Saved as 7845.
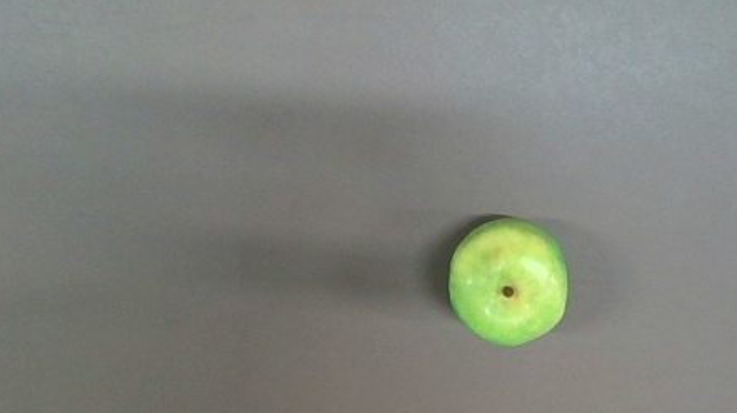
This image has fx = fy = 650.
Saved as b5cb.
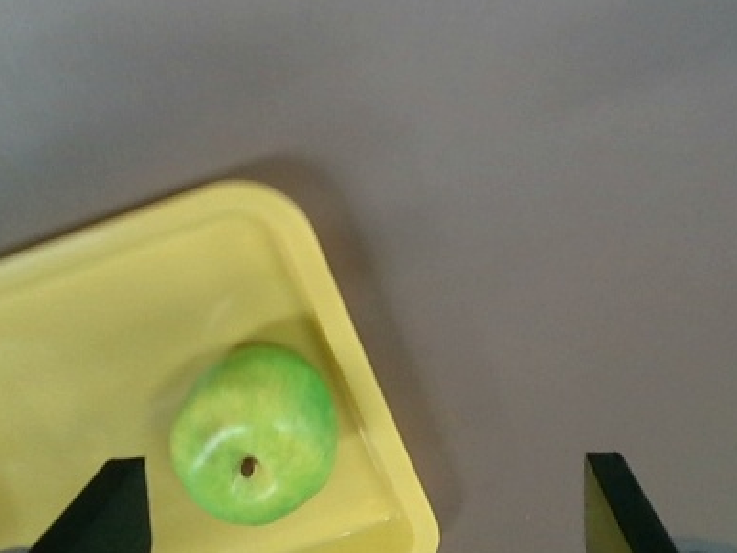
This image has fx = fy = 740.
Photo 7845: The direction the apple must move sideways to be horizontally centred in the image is left.
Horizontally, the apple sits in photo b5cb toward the left.
